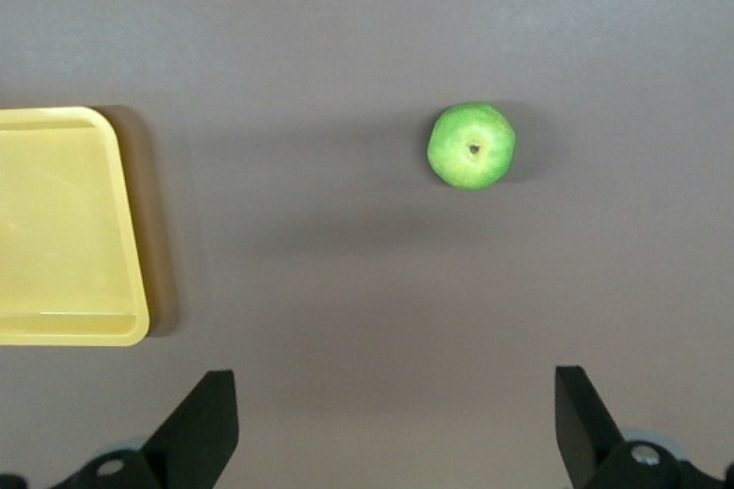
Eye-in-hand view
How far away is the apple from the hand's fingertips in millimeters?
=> 304 mm
